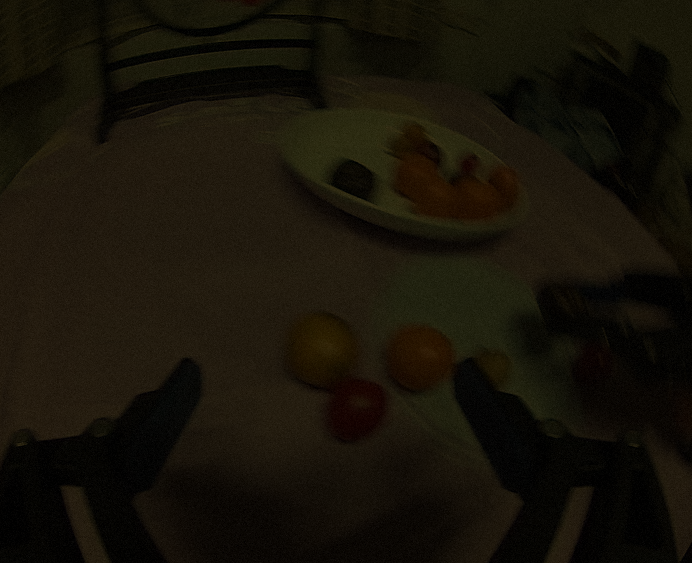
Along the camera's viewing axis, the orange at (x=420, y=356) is one hundred fifty-six millimetres out.
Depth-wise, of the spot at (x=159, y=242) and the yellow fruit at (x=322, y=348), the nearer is the yellow fruit at (x=322, y=348).
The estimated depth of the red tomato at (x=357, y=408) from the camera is one hundred thirty-six millimetres.
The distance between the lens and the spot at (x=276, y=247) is two hundred twenty-nine millimetres.
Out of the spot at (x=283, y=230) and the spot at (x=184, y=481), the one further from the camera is the spot at (x=283, y=230).
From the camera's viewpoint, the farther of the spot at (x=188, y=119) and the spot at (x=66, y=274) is the spot at (x=188, y=119).
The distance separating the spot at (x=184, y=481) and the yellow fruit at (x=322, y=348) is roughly ninety-three millimetres.
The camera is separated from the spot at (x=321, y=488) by one hundred twenty-eight millimetres.
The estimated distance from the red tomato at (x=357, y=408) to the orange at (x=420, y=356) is forty-one millimetres.
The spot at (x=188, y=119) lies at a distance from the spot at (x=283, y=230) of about two hundred eighty-one millimetres.
